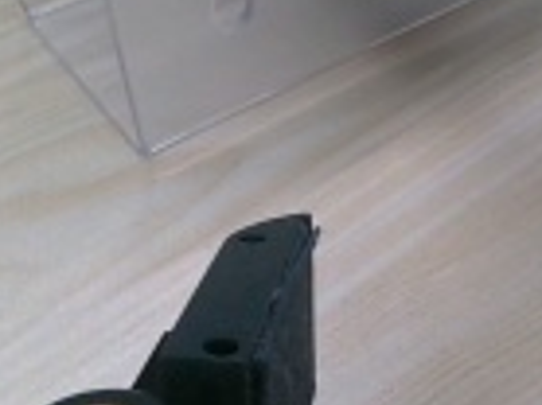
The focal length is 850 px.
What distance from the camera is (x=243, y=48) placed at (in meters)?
0.208

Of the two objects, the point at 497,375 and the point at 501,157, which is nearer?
the point at 497,375

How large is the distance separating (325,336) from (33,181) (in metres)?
0.081

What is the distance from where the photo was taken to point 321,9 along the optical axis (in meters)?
0.215

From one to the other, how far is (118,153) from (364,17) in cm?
7.2

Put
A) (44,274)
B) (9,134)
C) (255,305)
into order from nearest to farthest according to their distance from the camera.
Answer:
(255,305), (44,274), (9,134)

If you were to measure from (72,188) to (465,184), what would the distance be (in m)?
0.094

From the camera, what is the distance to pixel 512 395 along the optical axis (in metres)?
0.168

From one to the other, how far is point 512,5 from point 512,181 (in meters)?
0.070

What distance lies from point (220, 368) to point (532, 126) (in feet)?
0.526

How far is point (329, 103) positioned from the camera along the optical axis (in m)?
0.226

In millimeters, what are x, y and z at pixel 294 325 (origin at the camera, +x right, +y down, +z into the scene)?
(3, 14, 99)

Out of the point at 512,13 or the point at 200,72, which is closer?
the point at 200,72

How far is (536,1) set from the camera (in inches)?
9.89

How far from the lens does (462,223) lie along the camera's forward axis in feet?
0.648

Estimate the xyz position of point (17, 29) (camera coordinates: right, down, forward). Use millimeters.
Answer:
(-67, -46, 249)

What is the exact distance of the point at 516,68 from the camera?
233mm

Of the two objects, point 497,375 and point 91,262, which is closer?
point 497,375

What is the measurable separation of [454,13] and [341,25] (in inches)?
1.71

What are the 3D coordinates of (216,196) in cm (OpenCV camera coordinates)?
(-1.2, -0.1, 20.7)

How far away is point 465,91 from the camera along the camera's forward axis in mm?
227

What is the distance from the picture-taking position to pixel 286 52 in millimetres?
218

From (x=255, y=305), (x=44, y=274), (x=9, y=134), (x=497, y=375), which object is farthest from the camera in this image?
(x=9, y=134)
